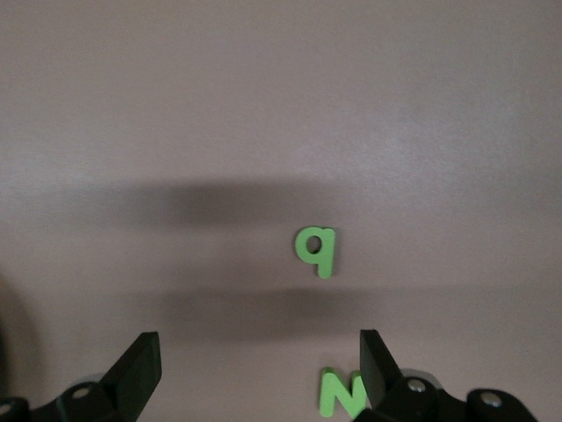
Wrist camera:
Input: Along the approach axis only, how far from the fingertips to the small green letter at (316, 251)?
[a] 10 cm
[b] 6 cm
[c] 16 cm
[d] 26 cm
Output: b
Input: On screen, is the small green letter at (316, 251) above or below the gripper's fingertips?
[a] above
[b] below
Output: a
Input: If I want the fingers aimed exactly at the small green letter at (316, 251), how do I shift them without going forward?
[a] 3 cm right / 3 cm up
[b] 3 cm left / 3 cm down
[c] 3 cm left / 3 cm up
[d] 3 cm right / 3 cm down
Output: a
